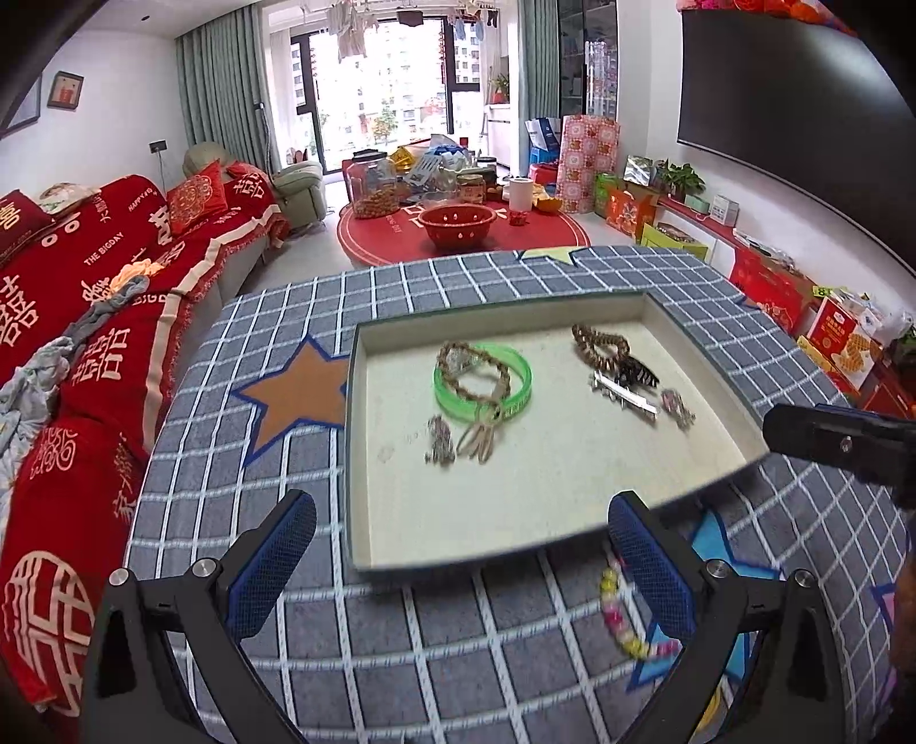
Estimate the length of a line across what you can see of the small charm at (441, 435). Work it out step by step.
Actual size ≈ 3.1 cm
Endpoints: (439, 464), (443, 418)
Apparent size = √((443 - 439)² + (464 - 418)²) = 46 px
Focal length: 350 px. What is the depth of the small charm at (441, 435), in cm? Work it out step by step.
Distance from the camera = focal length × actual size / apparent size = 350 × 3.1 / 46 = 23.6 cm
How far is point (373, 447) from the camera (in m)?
0.240
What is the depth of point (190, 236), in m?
1.133
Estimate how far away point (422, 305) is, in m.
0.371
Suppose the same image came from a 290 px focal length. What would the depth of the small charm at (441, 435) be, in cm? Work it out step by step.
Distance from the camera = focal length × actual size / apparent size = 290 × 3.1 / 46 = 19.5 cm
